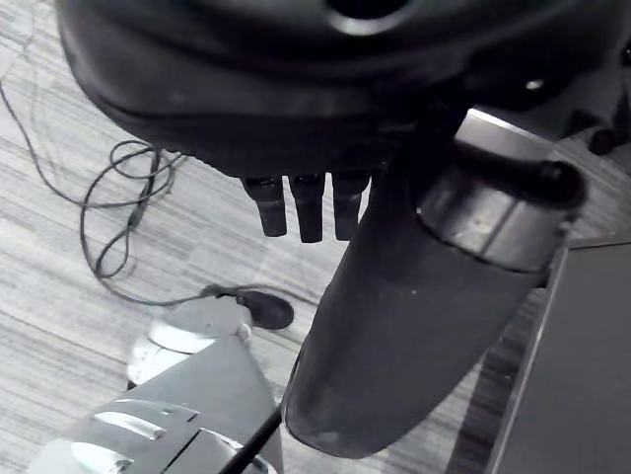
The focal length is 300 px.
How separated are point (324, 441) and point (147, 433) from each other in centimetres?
10.1

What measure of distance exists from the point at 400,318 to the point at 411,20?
0.052m

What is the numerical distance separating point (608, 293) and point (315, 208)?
47.4 centimetres

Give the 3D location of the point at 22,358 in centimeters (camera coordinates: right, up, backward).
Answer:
(-57.7, -20.5, -54.8)

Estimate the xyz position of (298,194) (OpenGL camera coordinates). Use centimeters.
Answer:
(-1.5, 2.6, -13.9)

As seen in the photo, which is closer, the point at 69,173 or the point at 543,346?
the point at 543,346

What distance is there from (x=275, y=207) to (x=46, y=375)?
697mm

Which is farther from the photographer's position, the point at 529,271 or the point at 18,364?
the point at 18,364

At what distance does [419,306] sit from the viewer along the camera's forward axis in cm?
6.1

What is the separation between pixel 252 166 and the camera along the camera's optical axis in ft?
0.265

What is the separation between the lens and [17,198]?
22.36 inches

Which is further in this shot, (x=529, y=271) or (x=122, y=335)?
(x=122, y=335)

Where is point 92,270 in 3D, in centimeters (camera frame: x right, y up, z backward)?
(-47.1, -4.2, -58.9)

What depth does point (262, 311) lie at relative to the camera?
63.4 centimetres

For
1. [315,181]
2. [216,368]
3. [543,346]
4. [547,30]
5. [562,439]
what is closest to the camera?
[547,30]

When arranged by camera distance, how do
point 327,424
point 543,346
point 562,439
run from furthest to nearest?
point 543,346, point 562,439, point 327,424

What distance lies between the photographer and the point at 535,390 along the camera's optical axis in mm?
439

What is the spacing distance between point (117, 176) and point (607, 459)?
88.8 centimetres

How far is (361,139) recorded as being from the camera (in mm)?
65

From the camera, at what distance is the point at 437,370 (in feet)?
0.232

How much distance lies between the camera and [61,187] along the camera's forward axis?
1.931ft

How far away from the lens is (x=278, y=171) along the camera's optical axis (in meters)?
0.085

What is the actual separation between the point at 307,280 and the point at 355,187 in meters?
0.592
